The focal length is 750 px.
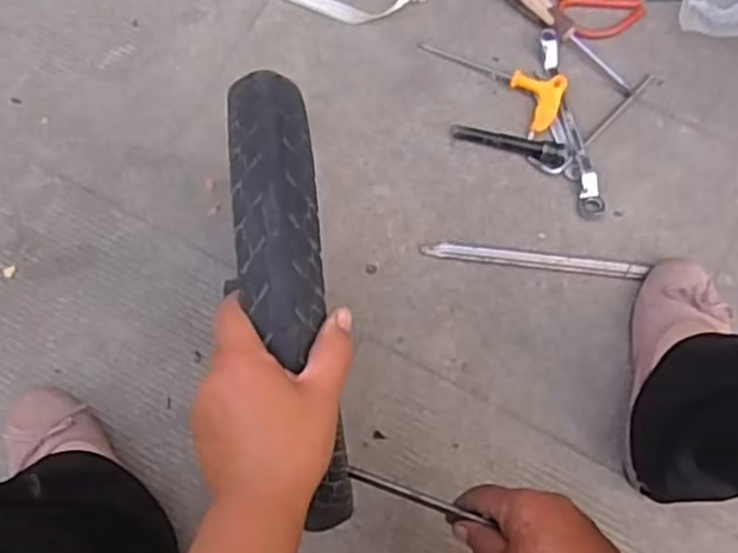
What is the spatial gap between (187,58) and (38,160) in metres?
0.209

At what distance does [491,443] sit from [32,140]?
604mm

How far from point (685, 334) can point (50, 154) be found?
2.297ft

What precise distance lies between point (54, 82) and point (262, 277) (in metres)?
0.571

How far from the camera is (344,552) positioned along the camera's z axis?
72.3 cm

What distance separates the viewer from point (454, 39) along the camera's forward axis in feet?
3.004

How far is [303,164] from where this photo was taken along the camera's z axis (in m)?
0.462

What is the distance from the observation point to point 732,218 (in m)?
0.874

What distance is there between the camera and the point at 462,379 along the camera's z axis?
78.6 centimetres

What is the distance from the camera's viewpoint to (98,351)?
756 mm

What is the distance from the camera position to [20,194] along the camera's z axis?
31.72 inches

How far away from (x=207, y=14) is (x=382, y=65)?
21.9 centimetres

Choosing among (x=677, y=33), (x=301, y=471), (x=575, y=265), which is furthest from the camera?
(x=677, y=33)

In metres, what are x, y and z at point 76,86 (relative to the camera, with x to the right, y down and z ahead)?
(-0.341, -0.221, 0.857)

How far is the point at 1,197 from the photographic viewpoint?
803 millimetres

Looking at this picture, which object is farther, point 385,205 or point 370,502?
point 385,205

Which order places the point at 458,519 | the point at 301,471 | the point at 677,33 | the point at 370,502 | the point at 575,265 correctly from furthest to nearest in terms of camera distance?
1. the point at 677,33
2. the point at 575,265
3. the point at 370,502
4. the point at 458,519
5. the point at 301,471

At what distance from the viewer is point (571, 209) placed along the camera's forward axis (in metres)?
0.854

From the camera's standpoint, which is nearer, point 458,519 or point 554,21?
point 458,519

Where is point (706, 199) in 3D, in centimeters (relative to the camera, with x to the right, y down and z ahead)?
(37.2, -8.3, 87.9)

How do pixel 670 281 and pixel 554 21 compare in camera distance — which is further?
pixel 554 21

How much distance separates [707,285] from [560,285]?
0.470 feet

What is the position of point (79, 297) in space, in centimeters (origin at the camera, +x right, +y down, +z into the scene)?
(-31.1, 2.3, 77.5)
